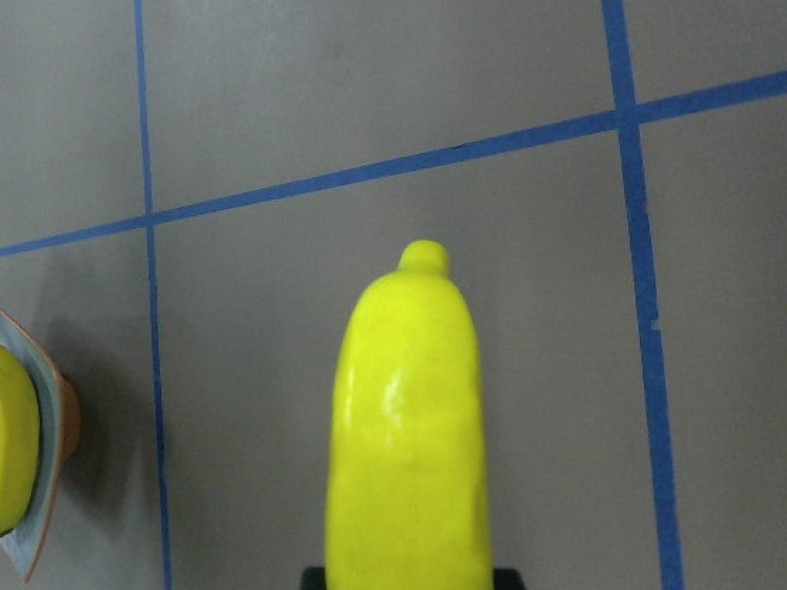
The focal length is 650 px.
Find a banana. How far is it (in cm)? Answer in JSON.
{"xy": [405, 508], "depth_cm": 12.9}
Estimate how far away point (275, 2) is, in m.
0.47
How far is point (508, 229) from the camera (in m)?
0.36
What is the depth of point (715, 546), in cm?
29.6
